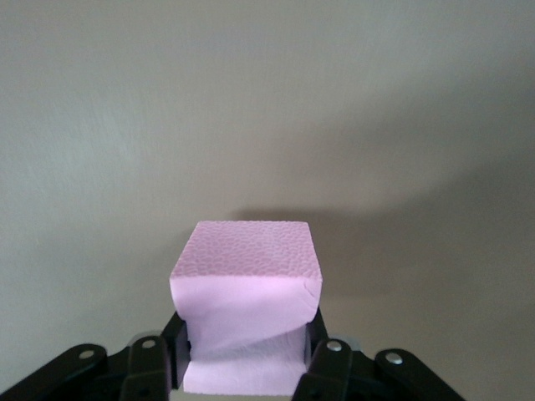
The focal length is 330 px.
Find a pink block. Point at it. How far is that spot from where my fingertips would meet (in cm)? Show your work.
Where the fingertips would meet: at (249, 326), depth ≈ 16.4 cm
Pink block: at (246, 277), depth ≈ 12.1 cm
Ahead = object depth - fingertip depth = 12.1 - 16.4 = -4.3 cm
Right of the fingertips ≈ 0.1 cm
Down from the fingertips ≈ -3.5 cm
Distance = √(ahead² + right² + down²) = √((-4.3)² + 0.1² + (-3.5)²) = 5.5 cm
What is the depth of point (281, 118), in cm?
19.5
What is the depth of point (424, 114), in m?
0.194
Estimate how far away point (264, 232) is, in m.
0.156
